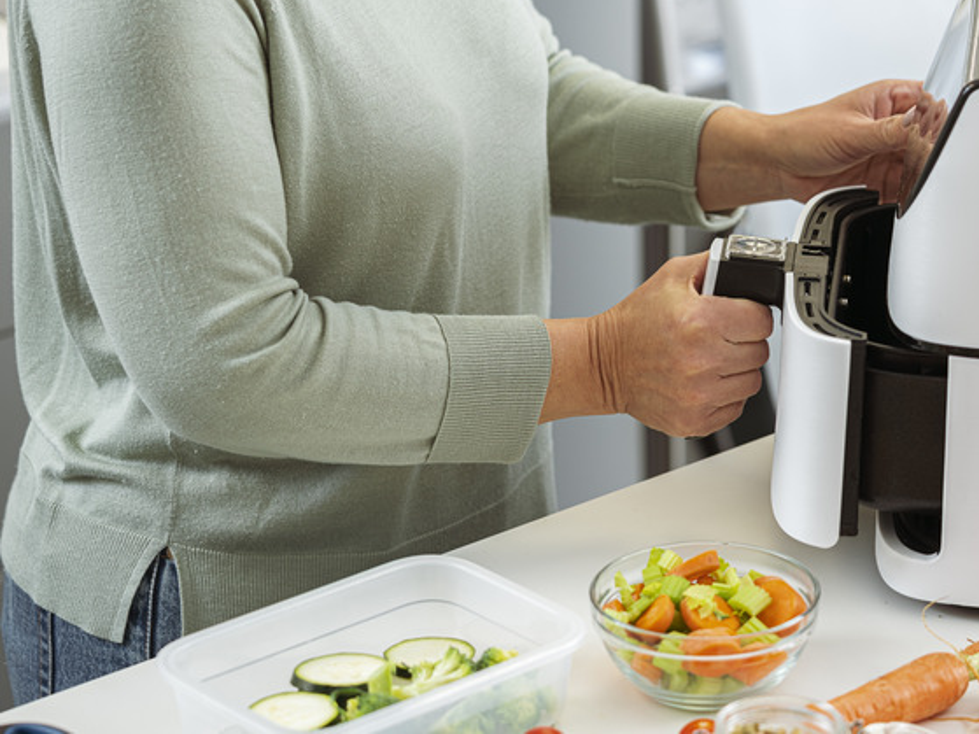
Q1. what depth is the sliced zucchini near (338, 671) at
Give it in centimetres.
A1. About 105.3 cm

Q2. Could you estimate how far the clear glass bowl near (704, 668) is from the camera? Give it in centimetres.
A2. About 104.8 cm

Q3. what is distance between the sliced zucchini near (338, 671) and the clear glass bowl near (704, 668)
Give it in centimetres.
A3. About 18.5 cm

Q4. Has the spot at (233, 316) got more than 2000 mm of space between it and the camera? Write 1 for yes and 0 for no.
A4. 0

